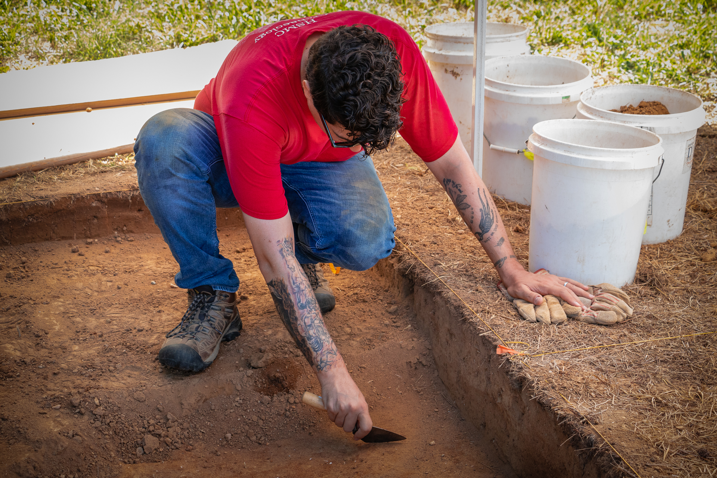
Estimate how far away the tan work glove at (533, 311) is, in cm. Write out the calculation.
Edge pixels: (497, 284), (566, 319)
Actual span: about 27.9 cm
Apparent span = sqrt((566 - 497)^2 + (319 - 284)^2) = 77 px
Focal length: about 530 px
Depth = focal length * actual span / apparent span = 530 * 27.9 / 77 = 192.0 cm
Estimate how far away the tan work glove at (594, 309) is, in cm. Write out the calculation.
Edge pixels: (566, 313), (629, 299)
Actual span: about 23.4 cm
Apparent span = sqrt((629 - 566)^2 + (313 - 299)^2) = 65 px
Depth = focal length * actual span / apparent span = 530 * 23.4 / 65 = 190.8 cm
